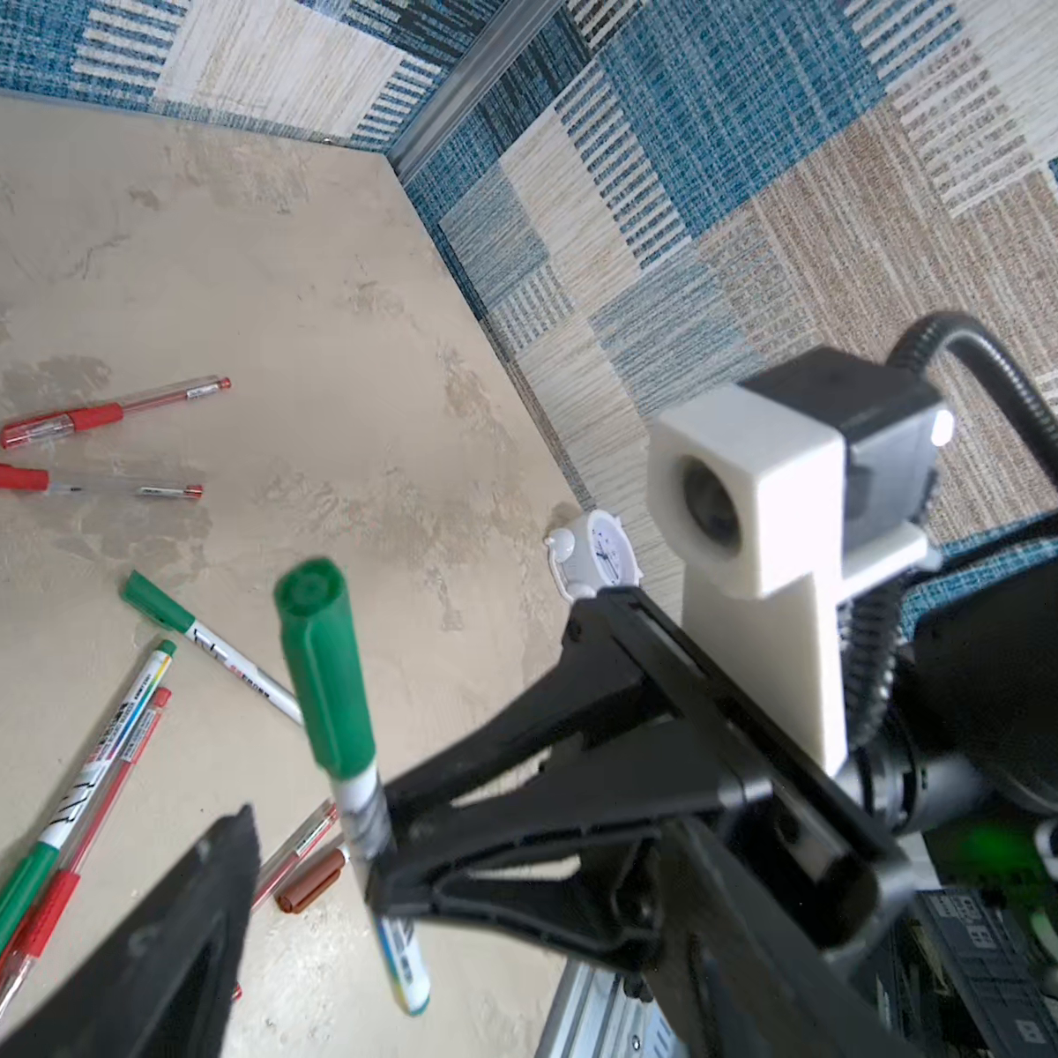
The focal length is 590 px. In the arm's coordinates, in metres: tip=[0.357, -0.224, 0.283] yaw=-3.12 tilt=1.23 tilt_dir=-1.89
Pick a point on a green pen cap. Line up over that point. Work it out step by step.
Green pen cap: at (0, 923)
Going straight down, the gripper lands at: (46, 925)
Error right in the picture ≈ -0.017 m
Error up in the picture ≈ -0.001 m
Picture right, in the arm's axes = (cos(yaw), sin(yaw)) = (cos(-3.12), sin(-3.12)) = (-1.000, -0.022)
Picture up, in the arm's axes = (-sin(yaw), cos(yaw)) = (0.022, -1.000)
Move = error right * picture right + error up * picture up = -0.017 * (-1.000, -0.022) + (-0.001) * (0.022, -1.000) = (0.017, 0.001) m
Target = tip + move = (0.357, -0.224) + (0.017, 0.001) = (0.374, -0.223) m
Distance to move = sqrt(0.017^2 + 0.001^2) = 0.017 m
Lined up already (within 0.02 m)? 0.017 < 0.02, so yes
